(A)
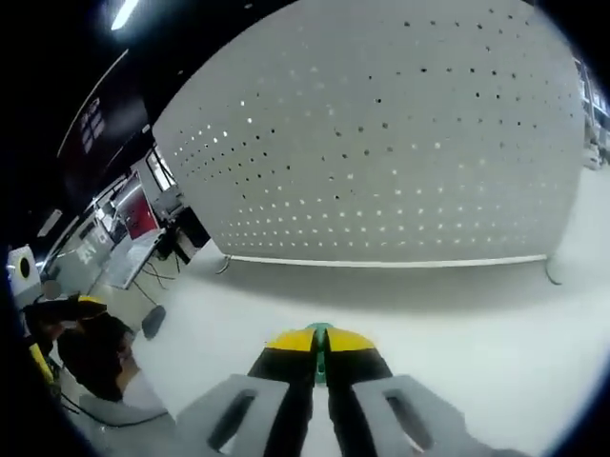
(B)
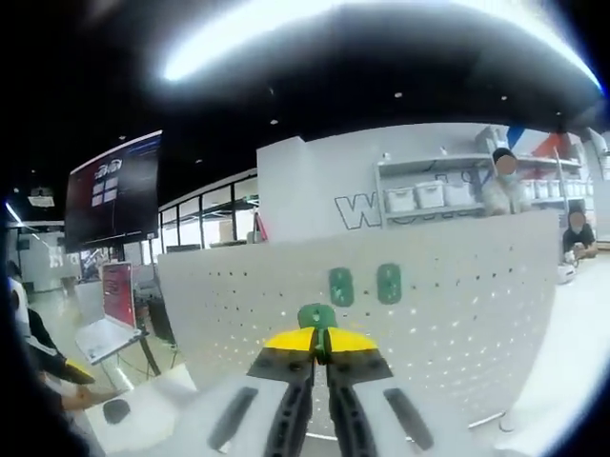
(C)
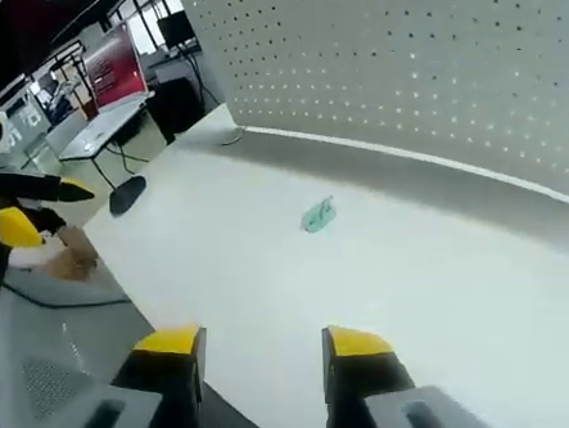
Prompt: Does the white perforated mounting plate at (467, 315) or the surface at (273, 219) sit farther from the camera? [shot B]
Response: surface at (273, 219)

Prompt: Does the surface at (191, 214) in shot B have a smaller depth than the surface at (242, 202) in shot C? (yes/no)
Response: No.

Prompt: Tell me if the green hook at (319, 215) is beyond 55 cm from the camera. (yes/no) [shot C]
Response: No.

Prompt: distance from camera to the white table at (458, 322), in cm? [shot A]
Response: 18.3

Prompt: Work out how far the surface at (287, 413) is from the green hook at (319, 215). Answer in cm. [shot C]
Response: 22.4

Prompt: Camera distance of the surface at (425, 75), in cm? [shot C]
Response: 25.7

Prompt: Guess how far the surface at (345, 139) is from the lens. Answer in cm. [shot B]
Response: 266.3

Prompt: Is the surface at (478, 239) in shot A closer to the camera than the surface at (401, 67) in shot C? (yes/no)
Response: Yes.

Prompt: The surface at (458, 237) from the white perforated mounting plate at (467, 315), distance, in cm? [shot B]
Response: 9.1

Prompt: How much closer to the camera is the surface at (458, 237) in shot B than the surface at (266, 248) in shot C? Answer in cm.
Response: 15.0

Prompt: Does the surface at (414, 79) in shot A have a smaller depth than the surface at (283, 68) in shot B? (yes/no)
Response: Yes.

